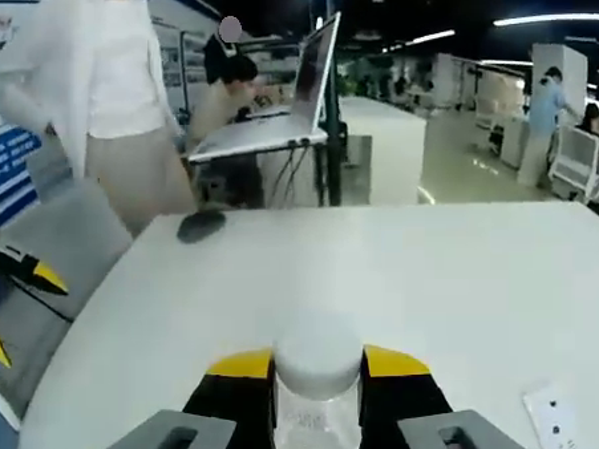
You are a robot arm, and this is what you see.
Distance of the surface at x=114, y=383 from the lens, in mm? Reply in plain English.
Looking through the camera, the surface at x=114, y=383 is about 229 mm away.

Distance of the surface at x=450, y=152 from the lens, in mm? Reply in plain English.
Looking through the camera, the surface at x=450, y=152 is about 3785 mm away.

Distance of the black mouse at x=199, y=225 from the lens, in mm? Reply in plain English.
Looking through the camera, the black mouse at x=199, y=225 is about 514 mm away.

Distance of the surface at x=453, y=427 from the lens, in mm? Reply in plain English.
Looking through the camera, the surface at x=453, y=427 is about 46 mm away.

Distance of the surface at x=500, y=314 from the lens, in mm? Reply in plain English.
Looking through the camera, the surface at x=500, y=314 is about 283 mm away.

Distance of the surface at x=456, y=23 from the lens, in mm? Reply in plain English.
Looking through the camera, the surface at x=456, y=23 is about 3510 mm away.

